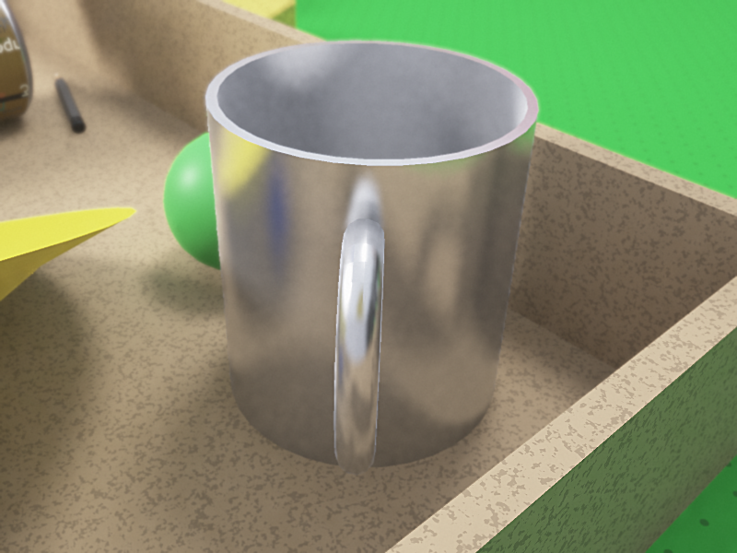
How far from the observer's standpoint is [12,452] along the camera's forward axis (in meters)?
0.240

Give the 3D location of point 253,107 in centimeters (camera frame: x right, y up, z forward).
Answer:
(-3.6, 5.2, 24.7)

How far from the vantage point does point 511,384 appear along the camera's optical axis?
272mm

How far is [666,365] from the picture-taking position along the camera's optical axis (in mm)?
171

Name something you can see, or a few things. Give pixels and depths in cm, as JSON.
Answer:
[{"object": "mug", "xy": [366, 204], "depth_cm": 18.9}]

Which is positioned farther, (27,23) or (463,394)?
(27,23)

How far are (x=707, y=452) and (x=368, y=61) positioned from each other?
157mm

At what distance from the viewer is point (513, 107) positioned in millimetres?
233

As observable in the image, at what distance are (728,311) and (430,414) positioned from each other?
87 millimetres

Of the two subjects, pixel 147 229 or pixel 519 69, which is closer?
pixel 147 229

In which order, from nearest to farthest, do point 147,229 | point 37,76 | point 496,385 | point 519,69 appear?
point 496,385, point 147,229, point 37,76, point 519,69

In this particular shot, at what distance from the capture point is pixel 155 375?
27.1 centimetres

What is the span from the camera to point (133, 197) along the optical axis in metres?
0.373

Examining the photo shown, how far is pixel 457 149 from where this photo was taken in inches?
10.40

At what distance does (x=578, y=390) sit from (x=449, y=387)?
0.206 ft

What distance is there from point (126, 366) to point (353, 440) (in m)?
0.122

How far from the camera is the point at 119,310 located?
30.0 centimetres

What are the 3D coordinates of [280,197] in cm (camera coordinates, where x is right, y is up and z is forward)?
(-2.2, 1.9, 19.5)
